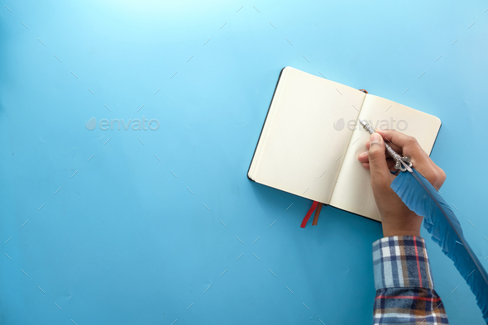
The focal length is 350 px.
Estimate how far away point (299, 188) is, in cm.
54.9
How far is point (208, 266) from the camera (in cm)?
57.4
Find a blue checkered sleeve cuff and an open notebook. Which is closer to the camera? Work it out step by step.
Blue checkered sleeve cuff: at (401, 263), depth ≈ 49.5 cm
Open notebook: at (328, 140), depth ≈ 54.8 cm
Comparison: 49.5 < 54.8
Answer: blue checkered sleeve cuff
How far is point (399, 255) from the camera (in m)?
0.500
